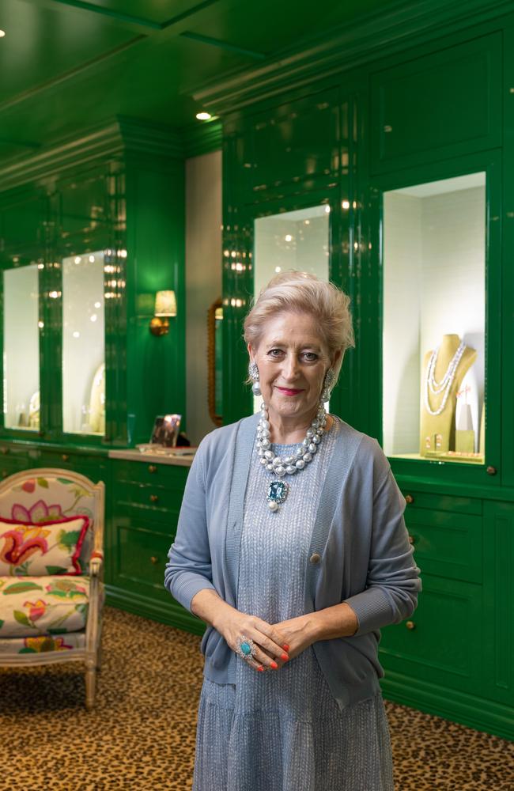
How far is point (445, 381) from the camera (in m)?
3.74
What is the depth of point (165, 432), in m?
5.27
